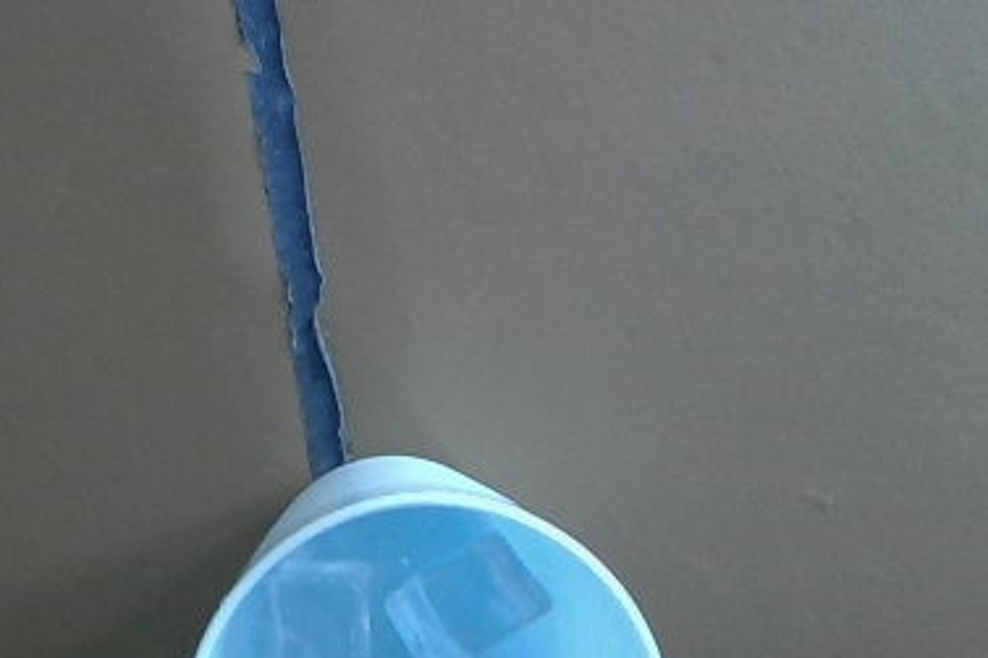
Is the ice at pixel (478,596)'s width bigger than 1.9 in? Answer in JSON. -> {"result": false}
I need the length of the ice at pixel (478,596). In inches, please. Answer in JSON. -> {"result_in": 1.2}
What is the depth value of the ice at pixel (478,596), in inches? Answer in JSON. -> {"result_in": 10.3}
